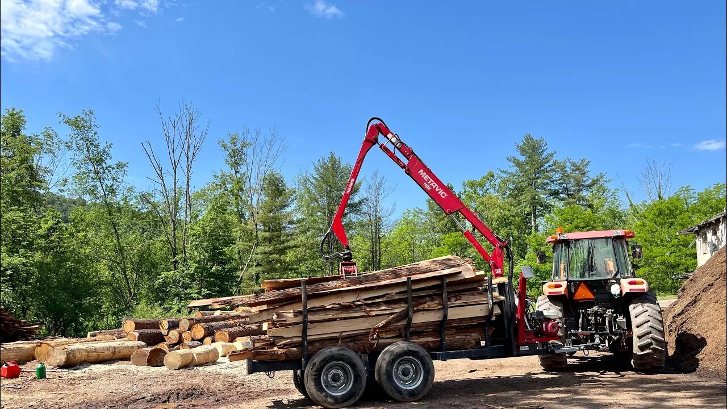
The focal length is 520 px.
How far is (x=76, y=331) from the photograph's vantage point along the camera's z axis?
80.0ft

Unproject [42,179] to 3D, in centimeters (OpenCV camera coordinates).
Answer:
(-1987, -153, 3234)

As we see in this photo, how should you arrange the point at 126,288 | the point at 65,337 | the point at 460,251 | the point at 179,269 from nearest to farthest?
1. the point at 65,337
2. the point at 179,269
3. the point at 126,288
4. the point at 460,251

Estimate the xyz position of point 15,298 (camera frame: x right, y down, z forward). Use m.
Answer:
(-15.21, 4.11, 22.86)

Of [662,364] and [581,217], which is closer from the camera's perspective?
[662,364]

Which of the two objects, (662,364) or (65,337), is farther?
(65,337)

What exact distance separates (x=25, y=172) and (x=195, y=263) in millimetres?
10960

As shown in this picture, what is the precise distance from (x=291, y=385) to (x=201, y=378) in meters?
2.45

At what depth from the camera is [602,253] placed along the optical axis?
1087 cm

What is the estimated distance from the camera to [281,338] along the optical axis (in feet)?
26.7

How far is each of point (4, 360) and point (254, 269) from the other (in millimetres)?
18858

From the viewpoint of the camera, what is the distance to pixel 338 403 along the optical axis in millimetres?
7918

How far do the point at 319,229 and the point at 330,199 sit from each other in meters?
2.34

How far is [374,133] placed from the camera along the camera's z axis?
12.0m

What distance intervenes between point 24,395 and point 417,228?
4320cm

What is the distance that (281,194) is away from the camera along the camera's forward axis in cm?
3478

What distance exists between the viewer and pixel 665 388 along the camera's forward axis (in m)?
8.23

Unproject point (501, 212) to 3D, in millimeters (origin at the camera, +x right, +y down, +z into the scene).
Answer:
(11010, 610, 41625)

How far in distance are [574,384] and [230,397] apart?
6.13 metres

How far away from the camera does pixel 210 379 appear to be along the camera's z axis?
11.5 meters

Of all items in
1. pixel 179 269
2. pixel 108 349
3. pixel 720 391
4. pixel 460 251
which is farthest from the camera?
pixel 460 251

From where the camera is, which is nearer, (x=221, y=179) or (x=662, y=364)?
(x=662, y=364)

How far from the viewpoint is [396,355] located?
8.19m
